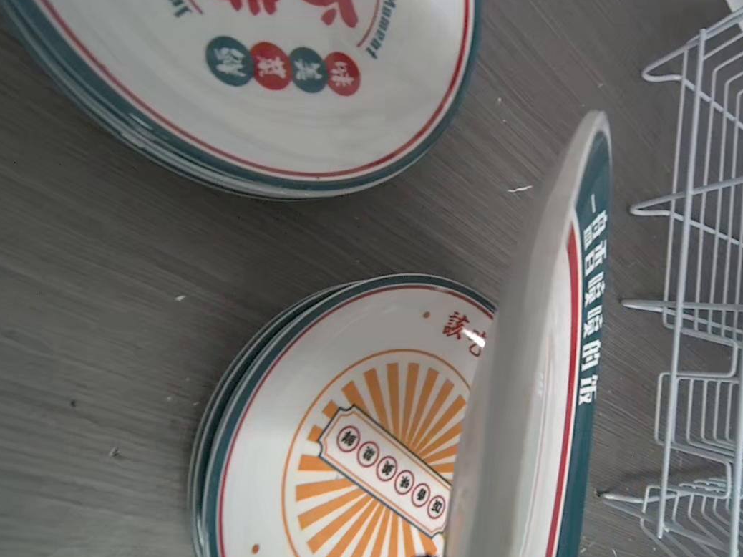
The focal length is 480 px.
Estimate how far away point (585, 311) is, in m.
0.17
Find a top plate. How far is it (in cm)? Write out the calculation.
Pixel: (266, 31)
Edges: (49, 46), (472, 46)
Size in pixels = 472 - 49 = 423 px
True size: about 17.3 cm
Depth = focal length * true size / size in pixels = 480 * 17.3 / 423 = 19.6 cm
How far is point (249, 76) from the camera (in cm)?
19.7
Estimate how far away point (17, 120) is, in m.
0.18
